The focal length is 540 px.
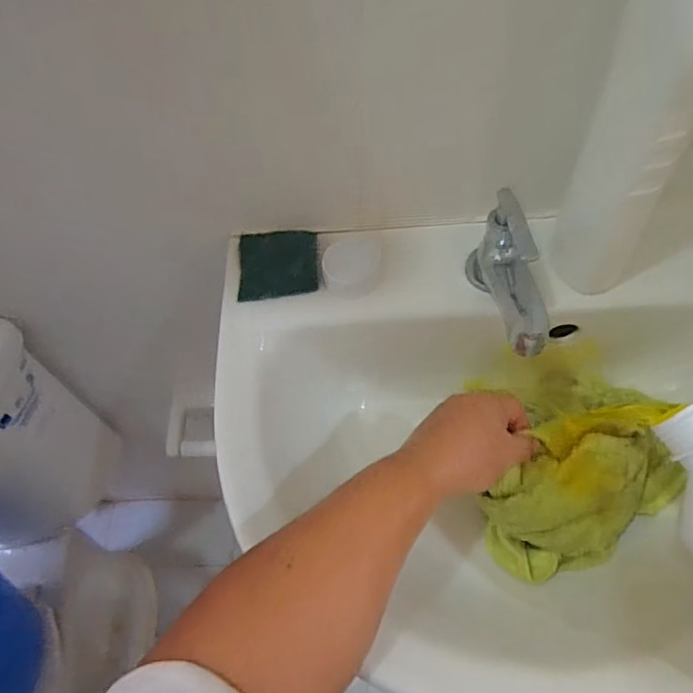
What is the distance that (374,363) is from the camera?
1.645ft

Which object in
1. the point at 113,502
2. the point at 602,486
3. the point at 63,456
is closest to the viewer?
the point at 602,486

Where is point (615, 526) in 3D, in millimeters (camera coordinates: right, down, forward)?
(209, 140, 417)

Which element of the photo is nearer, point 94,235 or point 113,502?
point 94,235

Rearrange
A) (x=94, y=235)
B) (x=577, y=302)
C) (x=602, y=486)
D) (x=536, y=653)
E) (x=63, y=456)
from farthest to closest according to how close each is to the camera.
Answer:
(x=63, y=456) > (x=94, y=235) > (x=577, y=302) > (x=602, y=486) > (x=536, y=653)

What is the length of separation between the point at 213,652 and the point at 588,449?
11.86 inches

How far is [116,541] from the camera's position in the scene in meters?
1.19

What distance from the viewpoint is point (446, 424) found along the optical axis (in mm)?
363

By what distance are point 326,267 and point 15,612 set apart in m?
0.66

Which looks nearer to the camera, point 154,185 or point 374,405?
point 374,405

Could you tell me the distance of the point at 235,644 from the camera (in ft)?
0.85

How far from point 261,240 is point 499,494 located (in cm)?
30.1

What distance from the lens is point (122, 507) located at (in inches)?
47.59

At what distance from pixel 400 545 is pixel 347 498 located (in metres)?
0.04

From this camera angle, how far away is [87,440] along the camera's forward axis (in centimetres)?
78.6

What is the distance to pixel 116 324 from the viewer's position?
0.73m

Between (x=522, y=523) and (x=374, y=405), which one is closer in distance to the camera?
(x=522, y=523)

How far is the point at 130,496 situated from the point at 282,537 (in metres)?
1.04

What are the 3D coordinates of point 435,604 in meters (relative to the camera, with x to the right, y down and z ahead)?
(0.067, 0.192, 0.399)

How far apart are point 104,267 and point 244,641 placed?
0.55 m

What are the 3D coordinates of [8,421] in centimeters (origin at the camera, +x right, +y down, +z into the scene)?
(-39.4, 8.8, 62.5)

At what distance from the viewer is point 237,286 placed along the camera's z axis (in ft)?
1.55

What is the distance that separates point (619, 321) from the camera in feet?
1.62
